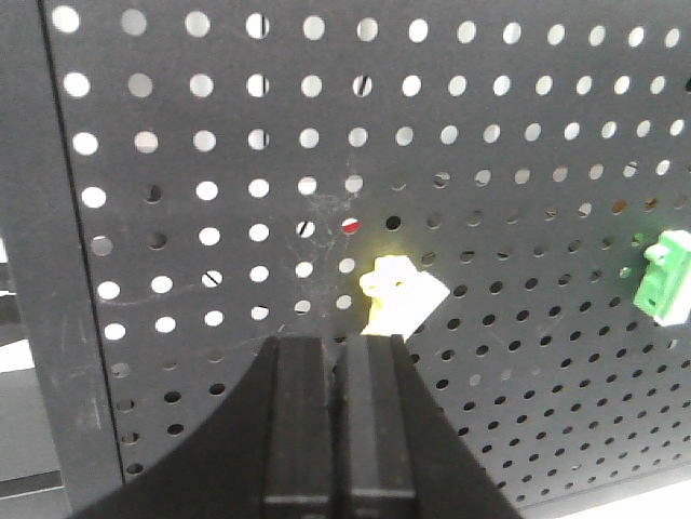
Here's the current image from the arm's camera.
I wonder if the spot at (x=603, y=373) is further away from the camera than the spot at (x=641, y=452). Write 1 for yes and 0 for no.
0

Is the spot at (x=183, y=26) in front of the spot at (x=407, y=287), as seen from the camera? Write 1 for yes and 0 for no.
1

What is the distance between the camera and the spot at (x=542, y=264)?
Approximately 221mm

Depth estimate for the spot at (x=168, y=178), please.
Approximately 164mm

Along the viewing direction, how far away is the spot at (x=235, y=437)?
Approximately 76mm

